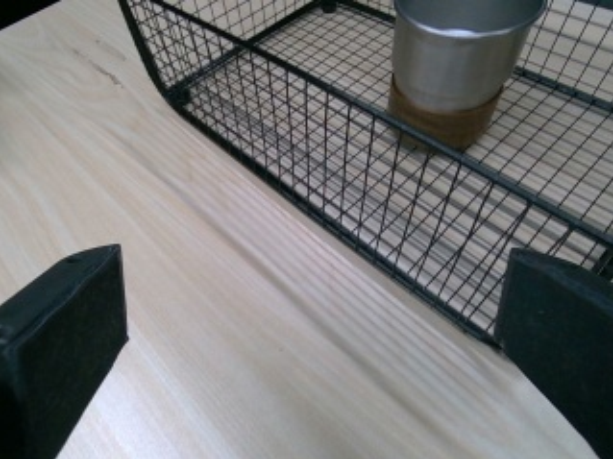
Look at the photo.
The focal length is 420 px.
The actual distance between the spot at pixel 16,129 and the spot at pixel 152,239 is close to 19.0 centimeters.
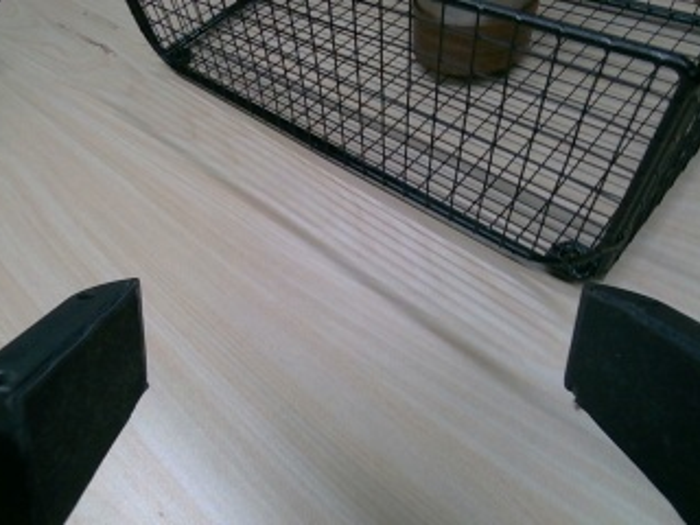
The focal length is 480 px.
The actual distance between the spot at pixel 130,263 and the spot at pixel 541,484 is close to 20.9 centimeters.
